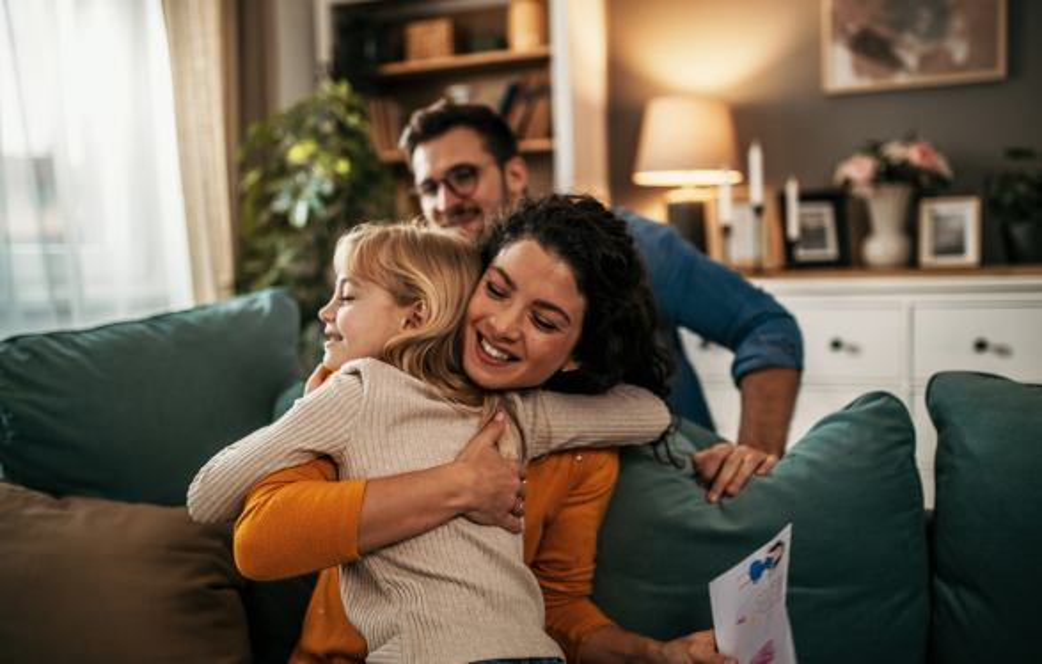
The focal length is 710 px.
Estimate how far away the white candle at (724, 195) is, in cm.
248.7
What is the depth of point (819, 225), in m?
2.86
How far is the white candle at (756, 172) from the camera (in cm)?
248.6
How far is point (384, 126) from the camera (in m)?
3.17
